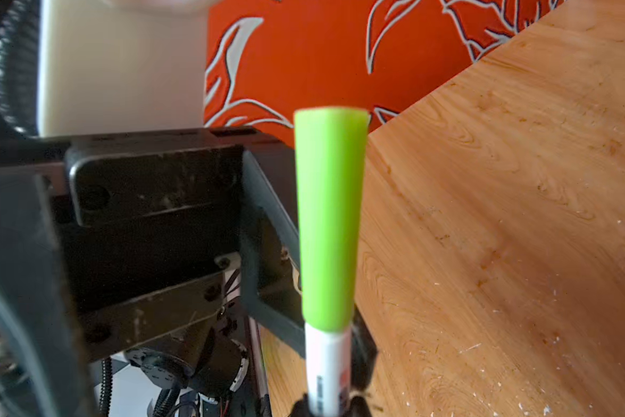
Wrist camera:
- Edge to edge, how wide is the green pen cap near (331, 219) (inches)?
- about 0.4in
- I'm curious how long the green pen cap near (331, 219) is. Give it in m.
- about 0.039m
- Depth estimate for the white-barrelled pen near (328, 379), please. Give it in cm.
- about 7.8cm
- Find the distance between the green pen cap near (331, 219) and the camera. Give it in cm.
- about 6.1cm
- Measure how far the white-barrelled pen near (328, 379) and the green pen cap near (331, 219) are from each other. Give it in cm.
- about 3.7cm
